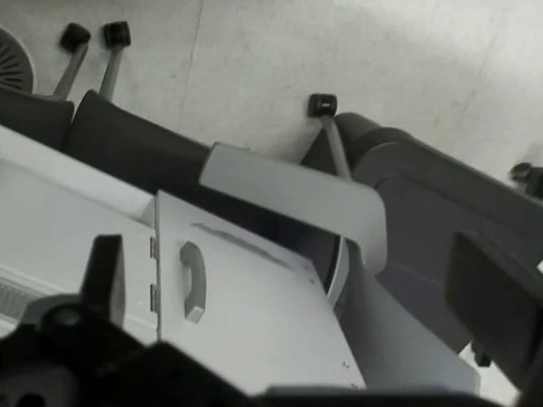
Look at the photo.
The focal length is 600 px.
Find the distance between the spot at (454, 38) and the camera. Give it in cm.
132.7 centimetres

Please estimate how far the spot at (418, 11) lies from the spot at (80, 221). Give it in cm.
92.2 centimetres

Please tell me the depth of the spot at (418, 11) as seen from the camera. Give it in cm.
128.6 centimetres

Say whether the spot at (160, 294) is located less than 97 centimetres from the camera that shot this. Write 1 for yes and 0 for no.
1

Any idea how far the spot at (454, 38) is from the spot at (160, 294)? Give it in cm.
98.2 centimetres

Report the point-to-point distance between the spot at (246, 341) and the spot at (1, 307). Give it in cm.
26.1 centimetres

Say the depth of the spot at (246, 341). Give it in cm.
62.3 centimetres

which is deeper the spot at (265, 98) or the spot at (1, 307)
The spot at (265, 98)

